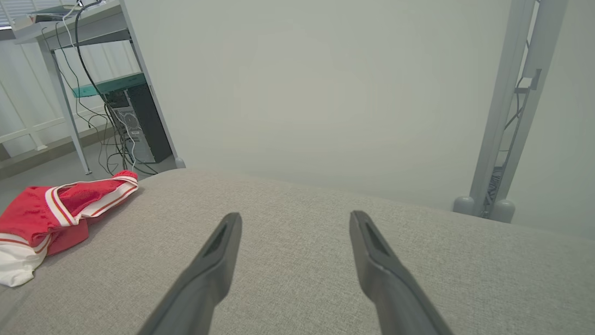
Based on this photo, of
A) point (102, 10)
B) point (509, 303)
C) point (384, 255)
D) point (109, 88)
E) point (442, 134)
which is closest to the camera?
point (384, 255)

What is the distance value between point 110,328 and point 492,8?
2.255 feet

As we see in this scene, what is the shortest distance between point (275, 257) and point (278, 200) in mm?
138

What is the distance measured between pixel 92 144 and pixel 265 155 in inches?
82.53

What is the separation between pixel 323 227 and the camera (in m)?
0.338

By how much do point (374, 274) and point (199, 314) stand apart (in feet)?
0.162

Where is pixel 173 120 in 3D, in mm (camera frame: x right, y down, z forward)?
(-442, -168, 969)

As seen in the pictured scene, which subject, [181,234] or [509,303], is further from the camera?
[181,234]

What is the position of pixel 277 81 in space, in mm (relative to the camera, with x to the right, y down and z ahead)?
(-53, -219, 714)

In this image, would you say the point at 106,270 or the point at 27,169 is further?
the point at 27,169

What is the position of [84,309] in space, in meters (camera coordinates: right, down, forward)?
(-0.224, 0.148, 0.256)

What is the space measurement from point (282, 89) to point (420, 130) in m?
0.350

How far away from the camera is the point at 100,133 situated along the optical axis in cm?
222.7

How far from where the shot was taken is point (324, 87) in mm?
659

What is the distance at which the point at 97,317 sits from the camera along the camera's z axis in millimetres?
245

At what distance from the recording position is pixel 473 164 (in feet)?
1.873

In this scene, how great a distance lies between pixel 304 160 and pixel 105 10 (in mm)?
847

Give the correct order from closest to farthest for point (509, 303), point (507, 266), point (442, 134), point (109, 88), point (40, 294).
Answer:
point (509, 303) < point (507, 266) < point (40, 294) < point (442, 134) < point (109, 88)

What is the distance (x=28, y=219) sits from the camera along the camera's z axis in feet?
1.102

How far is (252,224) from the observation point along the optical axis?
35.7cm

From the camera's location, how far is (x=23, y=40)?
1282 millimetres

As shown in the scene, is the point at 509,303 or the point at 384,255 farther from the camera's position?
the point at 509,303

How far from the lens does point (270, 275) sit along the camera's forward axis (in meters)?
0.267
